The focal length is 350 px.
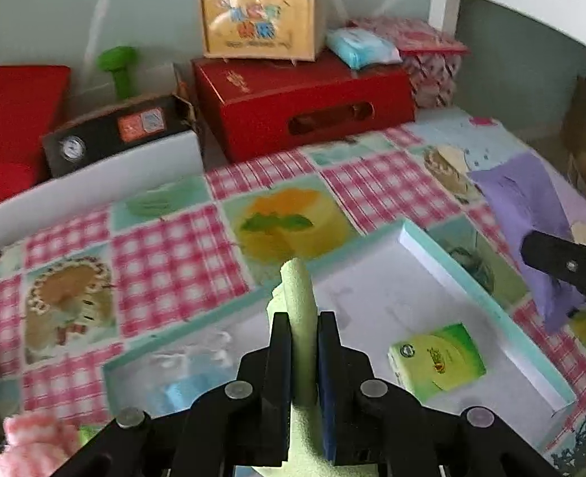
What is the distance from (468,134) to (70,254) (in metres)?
0.544

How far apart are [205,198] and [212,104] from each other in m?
0.195

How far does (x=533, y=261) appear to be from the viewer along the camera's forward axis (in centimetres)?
14.2

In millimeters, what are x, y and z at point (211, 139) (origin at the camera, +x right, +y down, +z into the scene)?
(-128, -154, 518)

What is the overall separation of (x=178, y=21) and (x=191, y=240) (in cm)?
47.6

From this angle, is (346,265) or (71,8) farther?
(71,8)

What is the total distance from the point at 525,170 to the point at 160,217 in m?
0.333

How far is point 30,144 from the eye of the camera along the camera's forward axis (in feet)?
1.114

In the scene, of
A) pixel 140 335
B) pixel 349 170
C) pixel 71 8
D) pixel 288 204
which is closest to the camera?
pixel 140 335

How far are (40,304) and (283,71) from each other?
0.475 m

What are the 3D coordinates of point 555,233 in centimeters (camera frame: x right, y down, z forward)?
(14.9, -0.2, 15.5)

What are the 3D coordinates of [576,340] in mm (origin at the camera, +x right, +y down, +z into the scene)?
(266, 97, 234)

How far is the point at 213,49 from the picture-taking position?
530mm

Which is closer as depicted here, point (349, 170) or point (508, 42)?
point (349, 170)

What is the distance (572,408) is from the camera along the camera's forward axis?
186 millimetres

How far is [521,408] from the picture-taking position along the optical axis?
0.673ft

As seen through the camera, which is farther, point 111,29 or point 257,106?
point 111,29

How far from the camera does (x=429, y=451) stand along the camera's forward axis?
2.17 inches

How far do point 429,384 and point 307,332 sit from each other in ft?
0.489

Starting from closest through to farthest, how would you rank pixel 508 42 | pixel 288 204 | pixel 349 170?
pixel 288 204 < pixel 349 170 < pixel 508 42

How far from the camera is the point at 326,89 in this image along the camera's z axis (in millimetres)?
483

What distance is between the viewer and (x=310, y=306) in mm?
113

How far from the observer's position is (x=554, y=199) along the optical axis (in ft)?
0.516
